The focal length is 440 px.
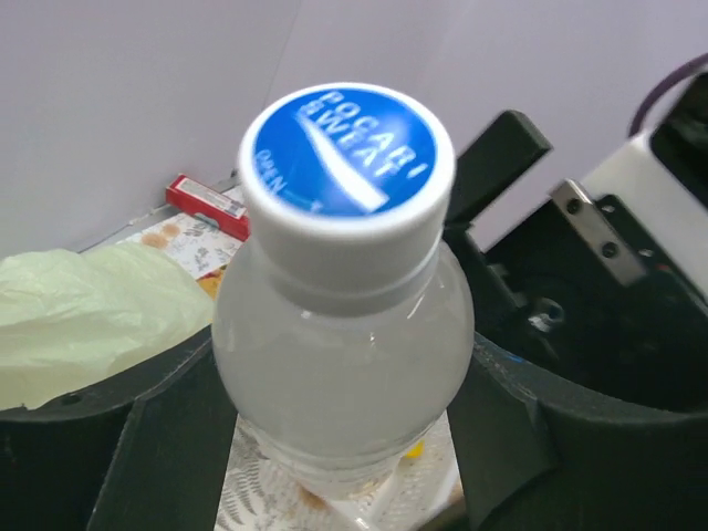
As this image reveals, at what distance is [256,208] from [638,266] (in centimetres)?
14.0

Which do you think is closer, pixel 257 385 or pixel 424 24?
pixel 257 385

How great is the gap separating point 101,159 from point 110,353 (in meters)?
0.35

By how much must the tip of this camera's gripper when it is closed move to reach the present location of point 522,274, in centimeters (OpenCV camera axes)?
(7.4, -1.6, 2.8)

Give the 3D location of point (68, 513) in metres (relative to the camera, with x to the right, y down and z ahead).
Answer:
(-0.038, 0.033, 0.058)

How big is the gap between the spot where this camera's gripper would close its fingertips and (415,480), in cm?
57.0

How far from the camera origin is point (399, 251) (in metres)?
0.06

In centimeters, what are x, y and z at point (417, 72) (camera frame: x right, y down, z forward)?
(11.5, -31.1, 68.3)

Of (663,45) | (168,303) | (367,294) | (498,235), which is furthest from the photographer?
(498,235)

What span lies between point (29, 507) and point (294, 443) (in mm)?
50

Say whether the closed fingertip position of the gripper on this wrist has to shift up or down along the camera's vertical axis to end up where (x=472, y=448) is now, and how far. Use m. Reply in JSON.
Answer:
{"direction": "down", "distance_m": 0.025}

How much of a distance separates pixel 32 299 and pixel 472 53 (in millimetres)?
626

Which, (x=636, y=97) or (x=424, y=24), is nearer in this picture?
(x=636, y=97)

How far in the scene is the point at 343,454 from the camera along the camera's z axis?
9.3 centimetres

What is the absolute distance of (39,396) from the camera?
0.33 metres

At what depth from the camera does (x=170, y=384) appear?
0.08m

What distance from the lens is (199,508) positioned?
0.10 meters

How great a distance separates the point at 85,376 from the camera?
0.35m

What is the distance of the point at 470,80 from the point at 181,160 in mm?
490

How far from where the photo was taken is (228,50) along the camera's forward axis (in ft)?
2.14

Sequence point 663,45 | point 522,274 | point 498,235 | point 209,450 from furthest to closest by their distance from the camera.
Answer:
1. point 498,235
2. point 663,45
3. point 522,274
4. point 209,450

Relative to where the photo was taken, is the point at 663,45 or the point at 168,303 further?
the point at 663,45

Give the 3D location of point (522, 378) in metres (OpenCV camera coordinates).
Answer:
(0.036, 0.022, 0.088)

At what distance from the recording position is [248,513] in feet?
1.67

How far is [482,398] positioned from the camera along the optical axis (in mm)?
97

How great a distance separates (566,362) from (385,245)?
0.13m

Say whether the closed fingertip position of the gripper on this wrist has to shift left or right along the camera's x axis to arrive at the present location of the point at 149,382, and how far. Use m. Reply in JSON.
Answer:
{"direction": "left", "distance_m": 0.037}
